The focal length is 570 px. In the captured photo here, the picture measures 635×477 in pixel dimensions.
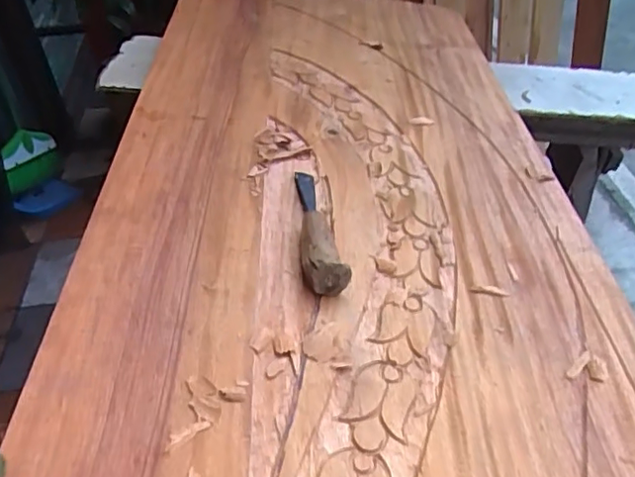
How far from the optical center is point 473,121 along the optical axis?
0.877 meters

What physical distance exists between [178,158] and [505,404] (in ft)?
1.521

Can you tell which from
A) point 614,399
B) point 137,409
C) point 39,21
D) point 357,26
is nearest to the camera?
point 137,409

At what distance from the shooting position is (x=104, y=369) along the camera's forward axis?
48.0cm

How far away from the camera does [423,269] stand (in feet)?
2.034

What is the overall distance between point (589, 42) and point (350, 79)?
4.276 ft

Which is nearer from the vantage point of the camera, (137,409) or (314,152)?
(137,409)

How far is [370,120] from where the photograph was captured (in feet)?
2.778

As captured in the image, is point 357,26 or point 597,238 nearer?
point 357,26

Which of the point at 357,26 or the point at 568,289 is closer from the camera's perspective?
the point at 568,289

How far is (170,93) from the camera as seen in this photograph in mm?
816

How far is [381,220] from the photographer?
2.218 feet

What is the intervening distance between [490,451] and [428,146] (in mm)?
456

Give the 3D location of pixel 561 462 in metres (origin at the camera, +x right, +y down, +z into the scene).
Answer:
(0.203, 0.187, 0.472)

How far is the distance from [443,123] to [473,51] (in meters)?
0.284

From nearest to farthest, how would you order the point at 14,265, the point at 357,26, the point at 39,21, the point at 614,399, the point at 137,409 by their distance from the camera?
the point at 137,409, the point at 614,399, the point at 357,26, the point at 14,265, the point at 39,21

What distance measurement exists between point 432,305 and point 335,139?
0.313m

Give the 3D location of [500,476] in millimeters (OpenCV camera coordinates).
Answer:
(148, 191, 456)

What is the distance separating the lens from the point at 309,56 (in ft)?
3.148

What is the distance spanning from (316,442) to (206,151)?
0.416 metres

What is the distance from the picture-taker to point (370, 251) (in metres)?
0.634

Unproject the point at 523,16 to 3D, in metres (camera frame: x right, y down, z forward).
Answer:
(0.644, -0.693, 1.769)

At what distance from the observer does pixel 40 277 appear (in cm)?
175.9
